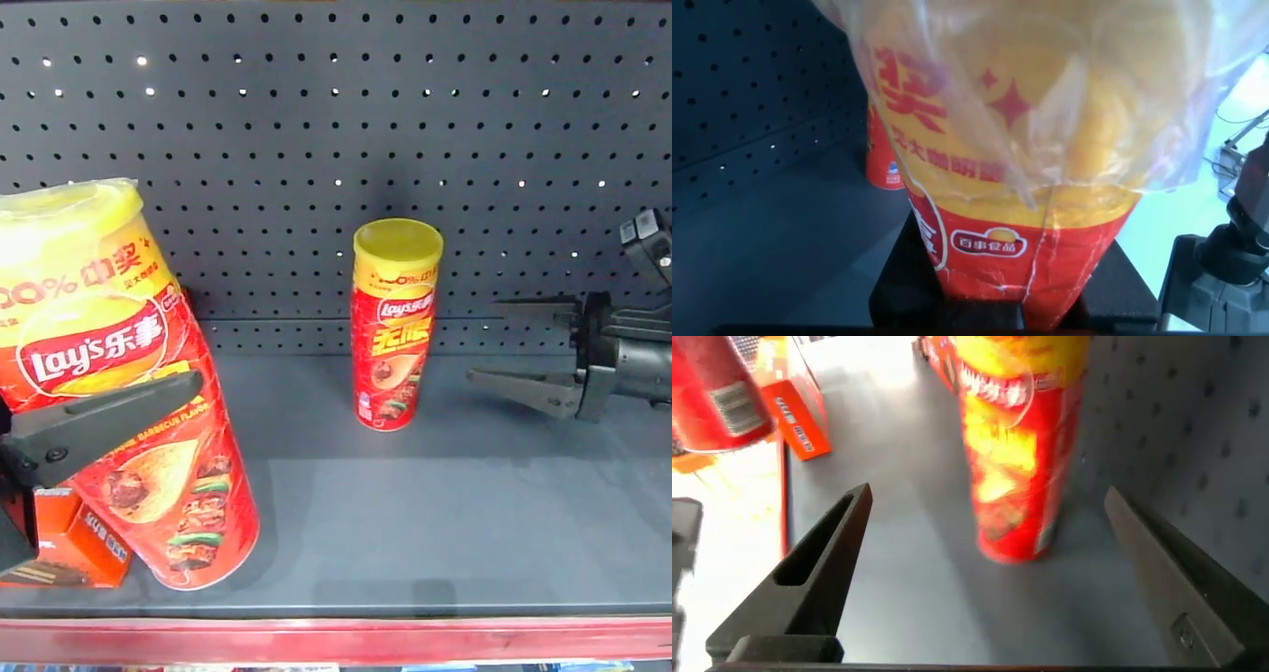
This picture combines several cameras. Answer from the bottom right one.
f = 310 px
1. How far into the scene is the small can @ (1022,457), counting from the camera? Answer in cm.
Close to 18.1 cm.
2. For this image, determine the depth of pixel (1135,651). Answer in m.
Estimated at 0.224 m.
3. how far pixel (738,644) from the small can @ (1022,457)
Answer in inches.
roughly 6.1 in
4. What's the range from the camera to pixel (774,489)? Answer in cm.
Estimated at 37.3 cm.
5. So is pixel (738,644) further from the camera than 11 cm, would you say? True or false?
false
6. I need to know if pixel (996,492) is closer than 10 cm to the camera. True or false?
false
